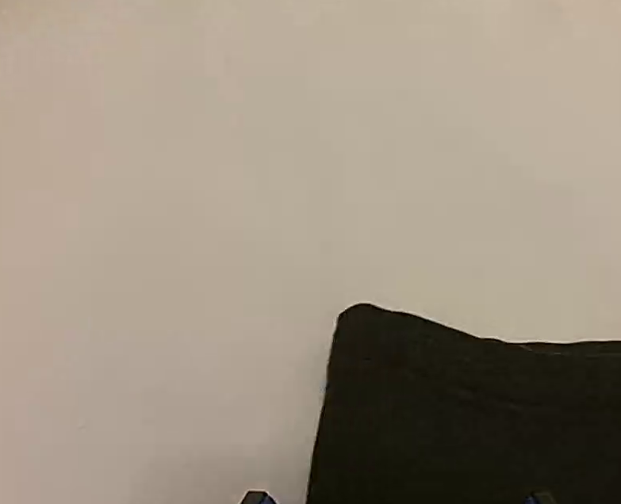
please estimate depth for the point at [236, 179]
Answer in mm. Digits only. 193
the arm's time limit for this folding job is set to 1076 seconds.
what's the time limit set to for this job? 1076 seconds
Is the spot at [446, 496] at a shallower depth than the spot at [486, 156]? yep
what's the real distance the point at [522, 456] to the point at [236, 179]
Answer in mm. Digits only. 145
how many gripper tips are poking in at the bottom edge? there are two gripper tips at the bottom edge.
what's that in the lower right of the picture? dark folded fabric, maybe clothing
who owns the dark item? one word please unknown
